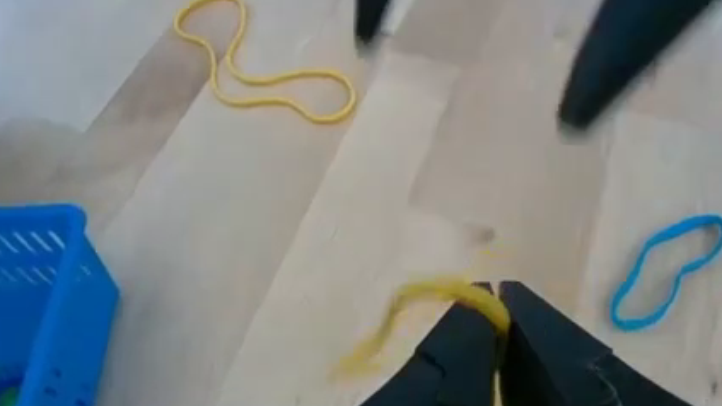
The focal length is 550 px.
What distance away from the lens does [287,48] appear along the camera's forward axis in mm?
351

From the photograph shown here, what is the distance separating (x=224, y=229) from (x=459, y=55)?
16.9 centimetres

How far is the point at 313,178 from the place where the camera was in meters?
0.299

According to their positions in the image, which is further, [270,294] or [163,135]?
[163,135]

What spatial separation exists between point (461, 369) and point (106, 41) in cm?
36.8

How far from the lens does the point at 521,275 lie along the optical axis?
0.839ft

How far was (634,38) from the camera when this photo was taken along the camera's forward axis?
9.6 cm

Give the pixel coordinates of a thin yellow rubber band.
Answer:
(480,301)

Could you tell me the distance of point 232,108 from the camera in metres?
0.331

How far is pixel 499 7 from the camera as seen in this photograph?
0.349 m

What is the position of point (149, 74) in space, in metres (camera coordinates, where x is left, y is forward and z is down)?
(0.125, 0.352, -0.077)

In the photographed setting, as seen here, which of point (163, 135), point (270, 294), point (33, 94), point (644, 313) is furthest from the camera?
point (33, 94)

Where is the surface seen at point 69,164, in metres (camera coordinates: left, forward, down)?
(0.157, 0.325, -0.021)

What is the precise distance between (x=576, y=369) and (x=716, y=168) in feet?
0.864

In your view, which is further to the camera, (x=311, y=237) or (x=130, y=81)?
(x=130, y=81)

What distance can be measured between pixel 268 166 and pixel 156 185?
0.060 m

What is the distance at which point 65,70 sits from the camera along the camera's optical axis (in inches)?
14.24

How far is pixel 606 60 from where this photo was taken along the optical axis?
3.93 inches
